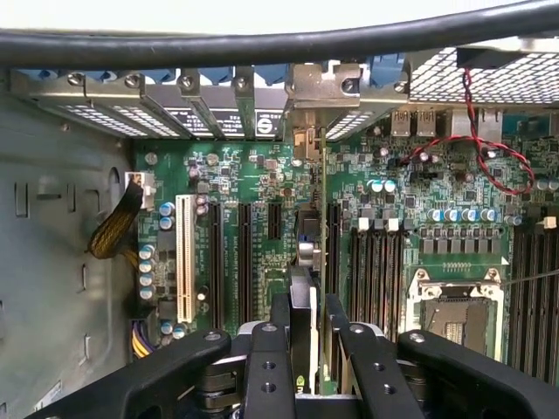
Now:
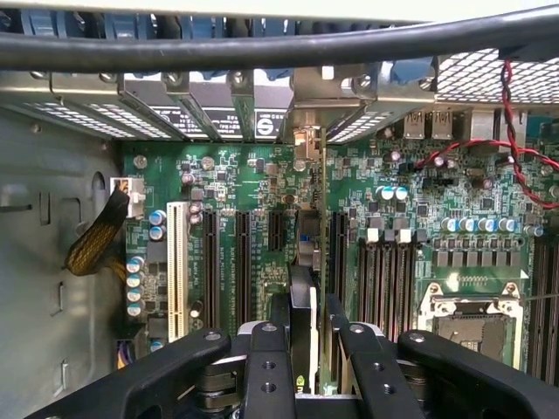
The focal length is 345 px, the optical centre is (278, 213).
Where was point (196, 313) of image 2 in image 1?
[203, 297]
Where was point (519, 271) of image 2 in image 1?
[500, 258]
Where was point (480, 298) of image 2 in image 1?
[464, 282]
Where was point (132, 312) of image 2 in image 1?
[144, 295]
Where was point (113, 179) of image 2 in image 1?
[127, 173]
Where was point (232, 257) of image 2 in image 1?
[235, 246]
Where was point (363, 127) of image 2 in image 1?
[351, 125]
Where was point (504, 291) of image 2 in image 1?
[486, 277]
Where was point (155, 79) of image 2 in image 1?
[172, 84]
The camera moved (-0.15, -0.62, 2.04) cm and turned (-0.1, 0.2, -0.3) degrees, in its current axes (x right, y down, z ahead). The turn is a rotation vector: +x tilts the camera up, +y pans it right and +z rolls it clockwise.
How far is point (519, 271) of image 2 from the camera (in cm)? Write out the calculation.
Same point in image 1: (500, 258)
Lens distortion: small
With the camera's turn undone = (500, 258) rotated by (0.1, -0.2, 0.3) degrees = (498, 258)
Disparity in x = 498 - 519 = -21 px
Pixels from centre = 498 - 278 = 220 px
Depth = (focal length * move right - pixels from centre * move ahead) / disparity = (345 * (-0.15) - 220 * 2.04) / (-21) = (-51.75 - 448.8) / (-21) = -500.55 / (-21) = 23.8 cm
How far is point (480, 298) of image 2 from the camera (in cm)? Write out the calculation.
Same point in image 1: (464, 282)
Lens distortion: small
With the camera's turn undone = (464, 282) rotated by (0.1, -0.2, 0.3) degrees = (462, 282)
Disparity in x = 462 - 480 = -18 px
Pixels from centre = 462 - 278 = 184 px
Depth = (focal length * move right - pixels from centre * move ahead) / disparity = (345 * (-0.15) - 184 * 2.04) / (-18) = (-51.75 - 375.36) / (-18) = -427.11 / (-18) = 23.7 cm
